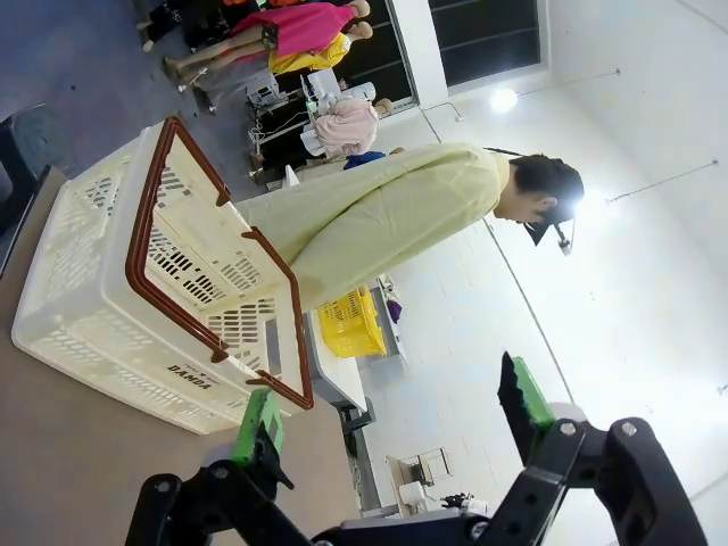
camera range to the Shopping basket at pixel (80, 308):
0.30 m
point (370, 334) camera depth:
1.64 m
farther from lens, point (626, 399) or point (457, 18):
point (457, 18)
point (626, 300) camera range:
4.33 m
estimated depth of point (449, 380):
4.59 m
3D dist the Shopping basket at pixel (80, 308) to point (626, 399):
4.83 m
